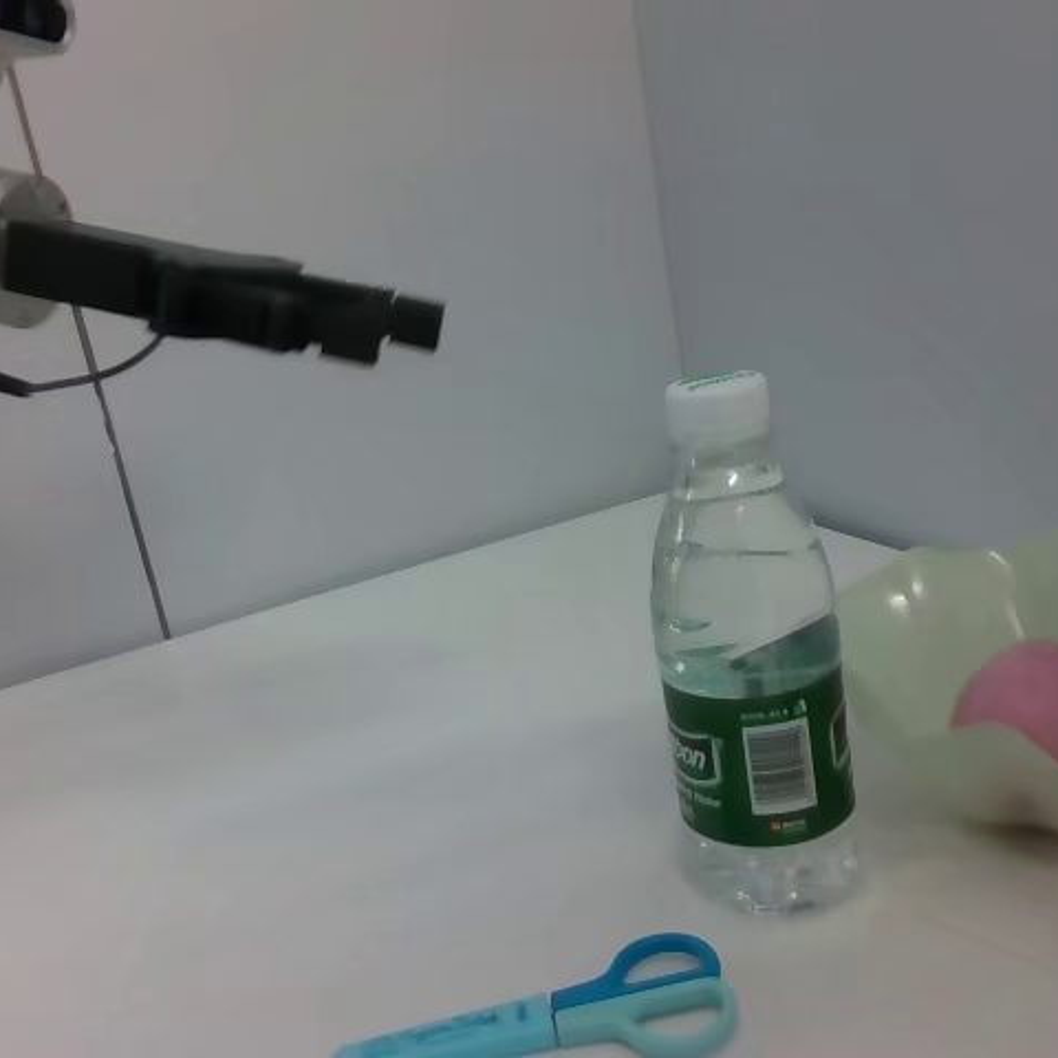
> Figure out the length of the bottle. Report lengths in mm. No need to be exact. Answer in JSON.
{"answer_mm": 180}
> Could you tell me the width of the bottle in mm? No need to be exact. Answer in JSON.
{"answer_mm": 59}
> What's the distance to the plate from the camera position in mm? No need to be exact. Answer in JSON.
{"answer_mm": 567}
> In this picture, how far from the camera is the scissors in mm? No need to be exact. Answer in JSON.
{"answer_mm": 404}
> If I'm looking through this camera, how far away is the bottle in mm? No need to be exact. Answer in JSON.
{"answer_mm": 423}
